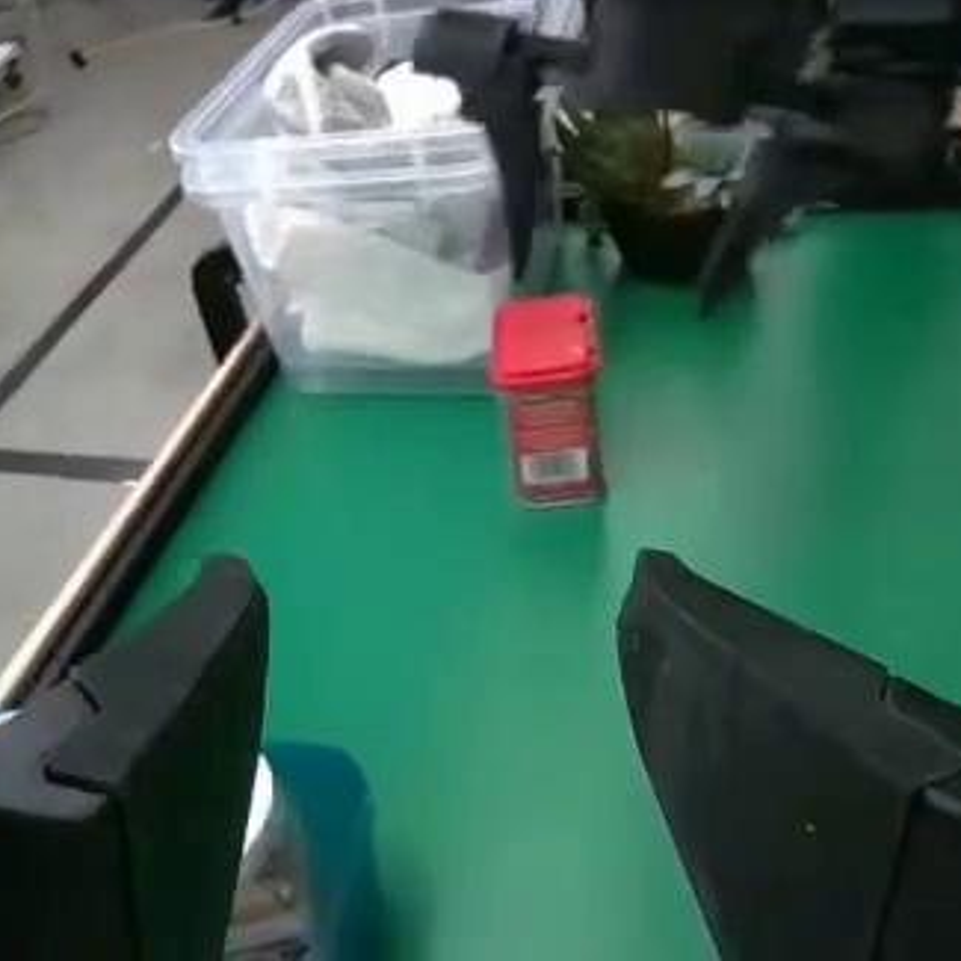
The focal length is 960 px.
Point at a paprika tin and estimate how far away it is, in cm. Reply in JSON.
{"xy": [542, 371], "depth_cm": 43.8}
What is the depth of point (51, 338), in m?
2.53
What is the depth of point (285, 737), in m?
0.41
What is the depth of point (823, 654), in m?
0.08
